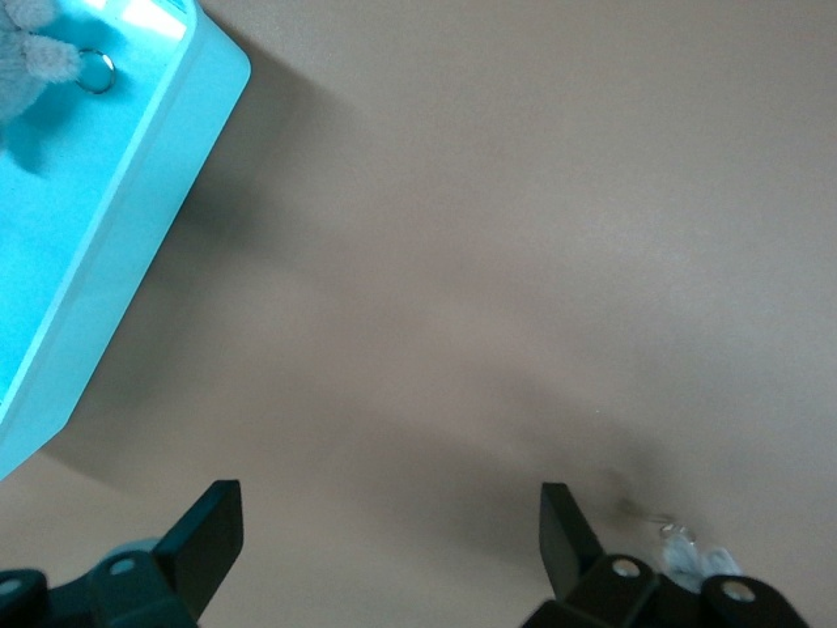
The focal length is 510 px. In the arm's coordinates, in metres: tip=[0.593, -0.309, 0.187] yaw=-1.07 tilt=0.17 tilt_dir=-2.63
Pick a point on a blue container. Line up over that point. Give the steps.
Blue container: at (97, 169)
Spot straight below the gripper: (406, 340)
Error right in the image ~ -0.192 m
Error up in the image ~ 0.116 m
Image right, in the arm's axes = (cos(yaw), sin(yaw)) = (cos(-1.07), sin(-1.07)) = (0.480, -0.877)
Image up, in the arm's axes = (-sin(yaw), cos(yaw)) = (0.877, 0.480)
Move = error right * image right + error up * image up = -0.192 * (0.480, -0.877) + 0.116 * (0.877, 0.480) = (0.010, 0.224) m
New position = tip + move = (0.593, -0.309) + (0.010, 0.224) = (0.603, -0.085) m
Length of the move = sqrt(0.010**2 + 0.224**2) = 0.224 m
Already lined up (within 0.02 m)? 0.224 >= 0.02, so no
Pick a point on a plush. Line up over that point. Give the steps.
Plush: at (35, 62)
Spot straight below the gripper: (406, 340)
Error right in the image ~ -0.193 m
Error up in the image ~ 0.171 m
Image right, in the arm's axes = (cos(yaw), sin(yaw)) = (cos(-1.07), sin(-1.07)) = (0.480, -0.877)
Image up, in the arm's axes = (-sin(yaw), cos(yaw)) = (0.877, 0.480)
Move = error right * image right + error up * image up = -0.193 * (0.480, -0.877) + 0.171 * (0.877, 0.480) = (0.057, 0.251) m
New position = tip + move = (0.593, -0.309) + (0.057, 0.251) = (0.650, -0.058) m
Length of the move = sqrt(0.057**2 + 0.251**2) = 0.257 m
Already lined up (within 0.02 m)? 0.257 >= 0.02, so no
